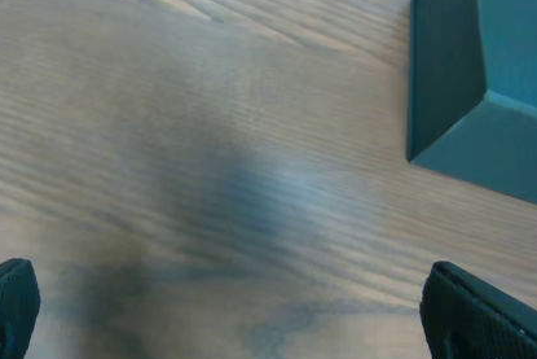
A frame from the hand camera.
Depth-wise, along the approach, the box at (524, 113) lies in front of the fingers by fourteen centimetres.
Seen from the wrist camera, the box at (524, 113) is offset from the fingertips by sixteen centimetres to the right.
